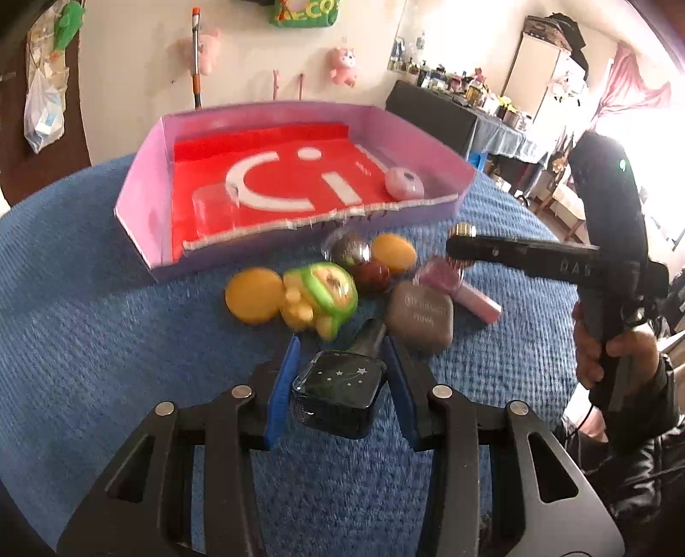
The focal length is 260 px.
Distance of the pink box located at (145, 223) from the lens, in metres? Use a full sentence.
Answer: The pink box located at (145, 223) sits 0.151 m from the camera.
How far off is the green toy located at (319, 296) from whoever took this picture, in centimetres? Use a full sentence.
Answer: The z-distance from the camera to the green toy located at (319, 296) is 14.1 cm.
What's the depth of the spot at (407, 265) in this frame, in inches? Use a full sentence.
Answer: The camera is separated from the spot at (407, 265) by 7.6 in.
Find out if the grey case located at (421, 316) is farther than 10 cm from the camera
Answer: Yes
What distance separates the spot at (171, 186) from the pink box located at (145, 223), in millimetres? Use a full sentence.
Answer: The spot at (171, 186) and the pink box located at (145, 223) sit about 110 mm from each other.
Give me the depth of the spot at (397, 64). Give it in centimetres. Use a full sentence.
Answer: From the viewpoint of this photo, the spot at (397, 64) is 122.9 cm away.
